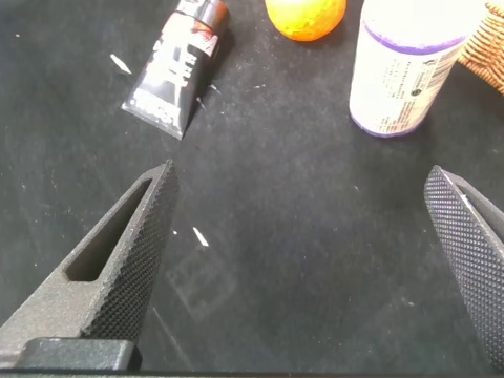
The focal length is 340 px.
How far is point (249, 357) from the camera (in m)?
0.255
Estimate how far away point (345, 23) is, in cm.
32.3
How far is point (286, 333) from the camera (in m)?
0.255
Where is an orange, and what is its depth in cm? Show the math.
Pixel: (305, 19)
Edge pixels: (271, 20), (340, 20)
Apparent size = 340 − 271 = 69 px
Real size ≈ 6.2 cm
Depth = focal length × real size ÷ apparent size = 340 × 6.2 ÷ 69 = 30.6 cm
